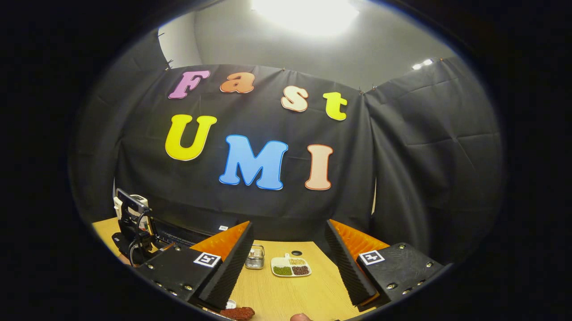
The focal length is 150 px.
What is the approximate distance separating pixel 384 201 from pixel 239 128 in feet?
3.18

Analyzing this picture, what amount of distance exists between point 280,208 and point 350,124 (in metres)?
0.78

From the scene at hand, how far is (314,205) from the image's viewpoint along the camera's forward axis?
76.5cm

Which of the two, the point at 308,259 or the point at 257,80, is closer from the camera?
the point at 308,259

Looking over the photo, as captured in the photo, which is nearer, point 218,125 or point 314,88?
point 218,125

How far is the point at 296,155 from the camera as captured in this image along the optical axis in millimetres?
788

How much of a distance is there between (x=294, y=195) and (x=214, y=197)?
0.43 m

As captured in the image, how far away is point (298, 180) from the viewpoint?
0.77 metres

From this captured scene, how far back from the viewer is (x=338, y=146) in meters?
0.85

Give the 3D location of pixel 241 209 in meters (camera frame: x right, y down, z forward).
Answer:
(-0.239, 0.274, 0.689)

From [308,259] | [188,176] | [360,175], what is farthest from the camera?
[360,175]

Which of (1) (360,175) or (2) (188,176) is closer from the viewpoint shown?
(2) (188,176)

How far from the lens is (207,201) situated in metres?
0.65

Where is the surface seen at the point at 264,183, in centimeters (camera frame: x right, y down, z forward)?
(-11.5, 11.8, 72.8)

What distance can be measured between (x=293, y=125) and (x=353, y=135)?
1.371ft

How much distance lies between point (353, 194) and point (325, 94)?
82.2 cm

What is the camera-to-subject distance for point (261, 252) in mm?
447

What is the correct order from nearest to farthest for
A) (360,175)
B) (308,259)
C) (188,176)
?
1. (308,259)
2. (188,176)
3. (360,175)

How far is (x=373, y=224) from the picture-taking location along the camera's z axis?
2.290ft

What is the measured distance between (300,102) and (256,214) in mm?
814

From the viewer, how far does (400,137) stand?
67.0 centimetres

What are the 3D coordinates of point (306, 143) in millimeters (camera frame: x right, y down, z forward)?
(111, -134, 810)

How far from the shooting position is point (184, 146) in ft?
2.14
